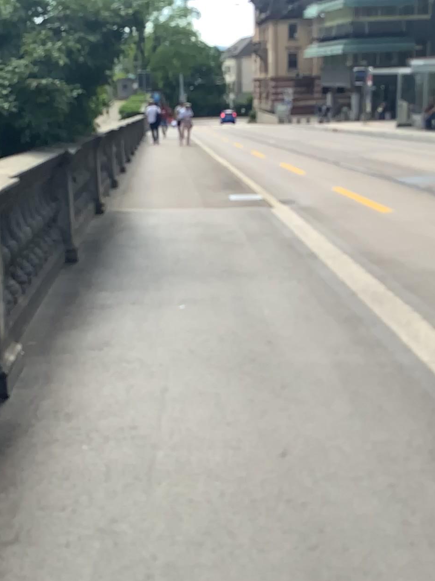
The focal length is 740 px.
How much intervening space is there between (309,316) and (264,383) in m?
1.10

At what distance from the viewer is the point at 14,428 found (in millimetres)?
3283

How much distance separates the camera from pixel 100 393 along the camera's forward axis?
365 cm

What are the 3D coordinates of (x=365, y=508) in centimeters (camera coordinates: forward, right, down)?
(268, 52, 76)

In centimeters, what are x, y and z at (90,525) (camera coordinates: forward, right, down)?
(255, -43, 79)

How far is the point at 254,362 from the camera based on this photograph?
4.05m

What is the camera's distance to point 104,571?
2.31 m

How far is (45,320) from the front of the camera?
4.80m

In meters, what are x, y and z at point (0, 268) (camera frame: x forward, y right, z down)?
(3.75, -1.12, -0.11)

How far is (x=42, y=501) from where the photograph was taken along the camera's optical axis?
2.70 m

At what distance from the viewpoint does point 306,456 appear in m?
3.04

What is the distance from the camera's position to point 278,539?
2488 millimetres

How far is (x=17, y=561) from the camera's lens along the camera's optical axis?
236cm
